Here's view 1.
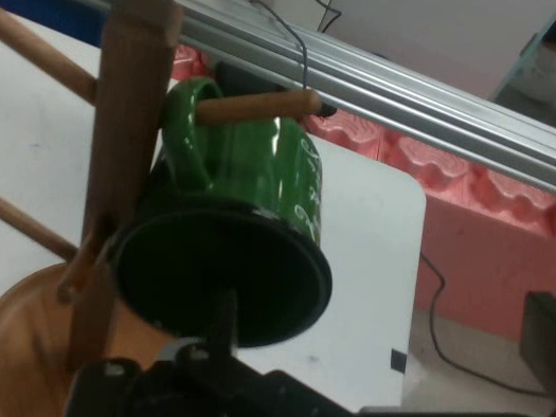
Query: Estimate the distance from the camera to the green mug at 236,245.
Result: 28.0 centimetres
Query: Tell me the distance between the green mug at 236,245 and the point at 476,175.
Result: 83.1 centimetres
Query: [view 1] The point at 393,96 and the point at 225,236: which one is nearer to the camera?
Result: the point at 225,236
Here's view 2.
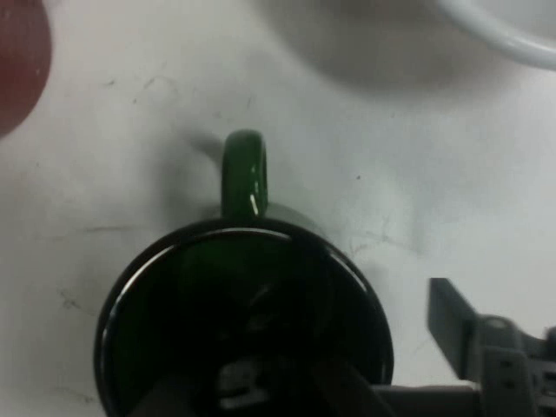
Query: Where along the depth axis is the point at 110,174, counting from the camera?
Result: 22.7 centimetres
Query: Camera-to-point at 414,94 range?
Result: 22.0 centimetres
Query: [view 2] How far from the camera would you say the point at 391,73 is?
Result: 21.9 centimetres
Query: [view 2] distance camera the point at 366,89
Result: 22.0 centimetres
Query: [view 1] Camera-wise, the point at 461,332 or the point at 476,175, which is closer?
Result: the point at 476,175
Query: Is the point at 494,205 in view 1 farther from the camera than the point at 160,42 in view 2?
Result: yes
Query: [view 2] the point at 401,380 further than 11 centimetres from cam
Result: yes
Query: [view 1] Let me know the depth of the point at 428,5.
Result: 91.5 centimetres
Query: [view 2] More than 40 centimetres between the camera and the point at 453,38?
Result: no
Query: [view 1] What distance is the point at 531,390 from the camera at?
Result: 127.4 centimetres
